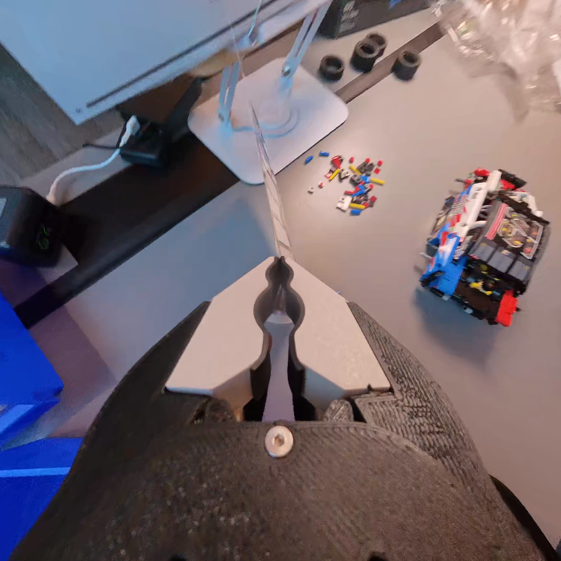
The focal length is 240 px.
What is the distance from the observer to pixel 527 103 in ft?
1.427

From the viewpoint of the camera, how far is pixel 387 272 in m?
0.329

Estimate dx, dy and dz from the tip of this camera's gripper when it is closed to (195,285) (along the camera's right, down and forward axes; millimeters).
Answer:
(-110, 20, 151)

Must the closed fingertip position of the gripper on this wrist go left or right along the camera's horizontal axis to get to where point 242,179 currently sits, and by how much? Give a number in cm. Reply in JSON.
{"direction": "left", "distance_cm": 5.6}

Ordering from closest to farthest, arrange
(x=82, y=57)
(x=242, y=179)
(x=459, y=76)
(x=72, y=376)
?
(x=82, y=57) < (x=72, y=376) < (x=242, y=179) < (x=459, y=76)

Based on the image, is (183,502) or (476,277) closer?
(183,502)

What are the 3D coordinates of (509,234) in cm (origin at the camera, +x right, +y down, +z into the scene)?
(27.0, -5.4, 27.8)

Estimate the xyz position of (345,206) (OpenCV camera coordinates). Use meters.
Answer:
(0.096, -0.109, 0.347)

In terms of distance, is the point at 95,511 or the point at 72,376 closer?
the point at 95,511

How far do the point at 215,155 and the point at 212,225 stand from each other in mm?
115

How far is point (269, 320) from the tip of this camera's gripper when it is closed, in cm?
16.1

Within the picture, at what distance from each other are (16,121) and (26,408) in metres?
1.609

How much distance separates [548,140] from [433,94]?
0.710ft

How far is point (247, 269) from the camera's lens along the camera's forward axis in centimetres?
31.5

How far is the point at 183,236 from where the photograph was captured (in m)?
0.319

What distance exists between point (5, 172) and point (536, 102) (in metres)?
1.792

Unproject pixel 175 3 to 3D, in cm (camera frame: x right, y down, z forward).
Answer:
(-6.8, -18.1, 15.4)

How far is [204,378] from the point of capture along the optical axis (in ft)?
0.219

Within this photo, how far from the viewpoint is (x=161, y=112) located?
306 millimetres

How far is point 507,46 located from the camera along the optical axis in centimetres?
41.2

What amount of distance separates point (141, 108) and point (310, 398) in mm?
395

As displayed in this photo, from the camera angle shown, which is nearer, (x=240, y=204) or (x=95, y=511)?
(x=95, y=511)

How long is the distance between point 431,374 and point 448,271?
5.17 inches

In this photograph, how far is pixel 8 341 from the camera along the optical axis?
23.5 cm

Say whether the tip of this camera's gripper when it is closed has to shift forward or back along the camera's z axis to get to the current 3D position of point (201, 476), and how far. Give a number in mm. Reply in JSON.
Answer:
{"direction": "back", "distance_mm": 108}

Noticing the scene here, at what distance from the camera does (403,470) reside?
46 millimetres

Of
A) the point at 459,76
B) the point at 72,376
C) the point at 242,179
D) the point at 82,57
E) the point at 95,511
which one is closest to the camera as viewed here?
the point at 95,511
